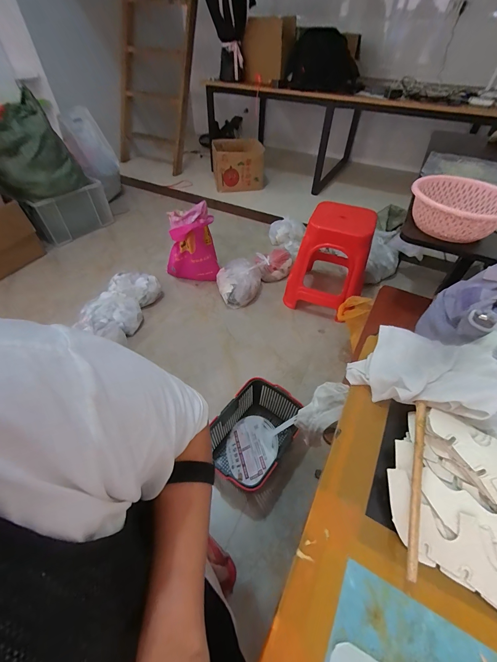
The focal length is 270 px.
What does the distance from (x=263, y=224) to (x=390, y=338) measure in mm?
1891

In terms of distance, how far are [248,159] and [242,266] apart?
1.489 meters

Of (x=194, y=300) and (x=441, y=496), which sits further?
(x=194, y=300)

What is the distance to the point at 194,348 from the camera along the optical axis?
137.8 centimetres

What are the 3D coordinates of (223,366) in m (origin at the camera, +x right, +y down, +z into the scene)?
(-0.122, 0.172, 1.325)

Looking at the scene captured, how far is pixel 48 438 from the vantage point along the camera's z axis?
14.0 cm

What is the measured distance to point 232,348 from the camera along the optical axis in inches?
54.16

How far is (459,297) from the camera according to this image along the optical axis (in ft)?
1.988

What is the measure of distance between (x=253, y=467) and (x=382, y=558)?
751 millimetres

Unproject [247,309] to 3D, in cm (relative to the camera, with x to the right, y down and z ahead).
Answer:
(-0.6, -12.7, 157.2)

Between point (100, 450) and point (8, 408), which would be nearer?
point (8, 408)

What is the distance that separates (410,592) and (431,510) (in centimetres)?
7.3

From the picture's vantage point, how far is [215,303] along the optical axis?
1579 mm

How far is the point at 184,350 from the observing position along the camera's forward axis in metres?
1.368

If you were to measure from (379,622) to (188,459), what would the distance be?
22.3 cm

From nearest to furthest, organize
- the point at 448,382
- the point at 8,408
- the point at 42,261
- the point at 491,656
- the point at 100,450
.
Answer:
the point at 8,408, the point at 100,450, the point at 491,656, the point at 448,382, the point at 42,261

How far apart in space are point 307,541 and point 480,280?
622mm

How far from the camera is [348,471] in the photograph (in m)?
0.314

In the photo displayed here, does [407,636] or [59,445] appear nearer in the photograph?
[59,445]

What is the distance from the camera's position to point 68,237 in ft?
6.909

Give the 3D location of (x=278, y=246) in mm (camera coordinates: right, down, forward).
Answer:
(216, -610, 1961)

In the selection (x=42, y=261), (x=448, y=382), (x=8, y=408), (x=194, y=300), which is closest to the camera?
(x=8, y=408)

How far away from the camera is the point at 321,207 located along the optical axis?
4.447 feet
